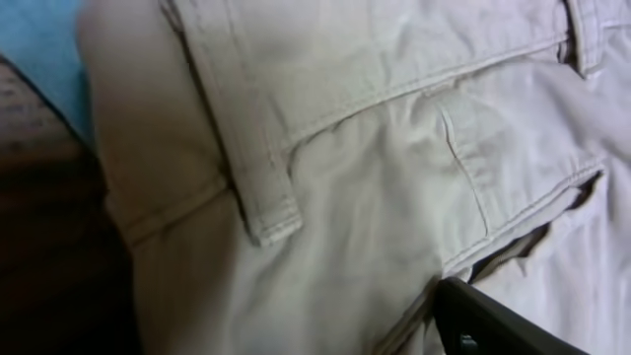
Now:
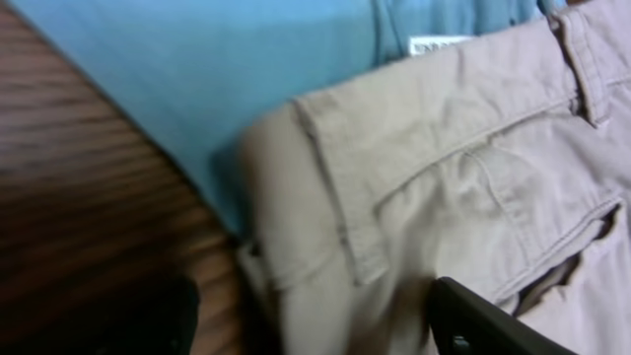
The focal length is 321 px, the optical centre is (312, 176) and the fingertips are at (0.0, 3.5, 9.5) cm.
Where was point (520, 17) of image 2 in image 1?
out of view
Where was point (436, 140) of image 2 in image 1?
[387, 74]
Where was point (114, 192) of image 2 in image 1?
out of view
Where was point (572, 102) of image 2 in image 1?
[560, 46]
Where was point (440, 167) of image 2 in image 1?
[387, 107]
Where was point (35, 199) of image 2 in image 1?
out of view
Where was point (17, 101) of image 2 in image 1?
out of view
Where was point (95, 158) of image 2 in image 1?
out of view
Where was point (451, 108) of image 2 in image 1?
[409, 37]
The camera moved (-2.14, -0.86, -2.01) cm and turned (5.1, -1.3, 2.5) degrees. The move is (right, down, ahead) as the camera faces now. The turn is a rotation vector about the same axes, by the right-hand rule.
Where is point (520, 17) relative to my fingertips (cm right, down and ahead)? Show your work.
Same point in image 1: out of view, so can't triangulate
Depth by eye ≈ 16.4 cm
Right of the camera = (x - centre x) · depth / focal length = (520 - 312) · 16.4 / 321 = 10.6 cm
Down from the camera = (y - centre y) · depth / focal length = (17 - 176) · 16.4 / 321 = -8.1 cm
Offset = (right, down, depth) - fingertips = (10.6, -8.1, 16.4) - (0.0, 3.5, 9.5) = (10.6, -11.6, 6.9) cm
Between the fingers? no
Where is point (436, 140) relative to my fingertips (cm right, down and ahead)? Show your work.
Same point in image 1: (387, 74)
Lens distortion: small
With the camera's turn undone = (387, 74) rotated by (-5.1, 1.3, -2.5) degrees = (389, 101)
Shift in x = 389 - 436 = -47 px
Pixels from centre = 389 - 312 = 77 px
Depth = (focal length · move right - pixels from centre · move ahead) / shift = (321 · (-2.14) - 77 · (-2.01)) / (-47) = (-686.94 - (-154.77)) / (-47) = -532.17 / (-47) = 11.3 cm
Right of the camera = (x - centre x) · depth / focal length = (436 - 312) · 11.3 / 321 = 4.4 cm
Down from the camera = (y - centre y) · depth / focal length = (140 - 176) · 11.3 / 321 = -1.3 cm
Offset = (right, down, depth) - fingertips = (4.4, -1.3, 11.3) - (0.0, 3.5, 9.5) = (4.4, -4.8, 1.8) cm
Between the fingers? no
